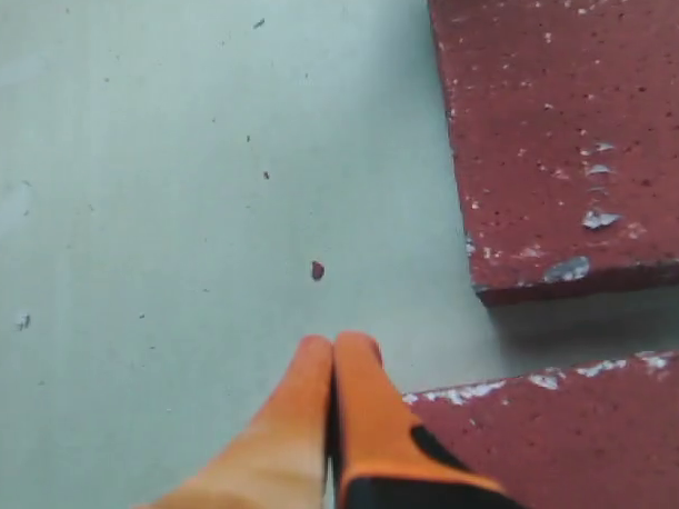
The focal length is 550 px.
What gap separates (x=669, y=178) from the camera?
18.0 centimetres

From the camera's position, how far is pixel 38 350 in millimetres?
314

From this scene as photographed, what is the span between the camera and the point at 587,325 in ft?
0.709

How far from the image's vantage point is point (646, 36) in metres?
0.193

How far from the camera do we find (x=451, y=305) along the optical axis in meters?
0.237

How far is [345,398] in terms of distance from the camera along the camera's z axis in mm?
91

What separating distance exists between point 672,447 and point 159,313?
0.765 feet

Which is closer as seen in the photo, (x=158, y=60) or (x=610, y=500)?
(x=610, y=500)

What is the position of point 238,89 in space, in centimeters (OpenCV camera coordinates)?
(-5.7, -9.3, 30.5)

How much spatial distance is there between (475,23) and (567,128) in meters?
0.058

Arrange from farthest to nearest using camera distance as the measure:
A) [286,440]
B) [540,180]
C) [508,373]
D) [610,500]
[508,373]
[540,180]
[610,500]
[286,440]

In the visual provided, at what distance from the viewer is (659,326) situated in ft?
0.681

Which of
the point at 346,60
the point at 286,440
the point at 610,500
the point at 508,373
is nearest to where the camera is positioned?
the point at 286,440

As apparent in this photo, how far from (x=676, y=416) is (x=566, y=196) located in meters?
0.076

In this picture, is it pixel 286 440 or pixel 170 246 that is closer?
pixel 286 440

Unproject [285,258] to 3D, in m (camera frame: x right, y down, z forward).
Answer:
(-0.027, 0.002, 0.271)

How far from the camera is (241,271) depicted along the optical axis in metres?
0.280

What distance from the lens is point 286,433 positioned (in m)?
0.079

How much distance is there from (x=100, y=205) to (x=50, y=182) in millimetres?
47

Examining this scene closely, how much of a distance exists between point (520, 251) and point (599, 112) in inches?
2.23

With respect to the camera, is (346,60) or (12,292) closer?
(346,60)

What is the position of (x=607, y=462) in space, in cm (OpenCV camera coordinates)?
(8.1, 6.3, 17.1)

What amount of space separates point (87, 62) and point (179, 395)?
8.96 inches
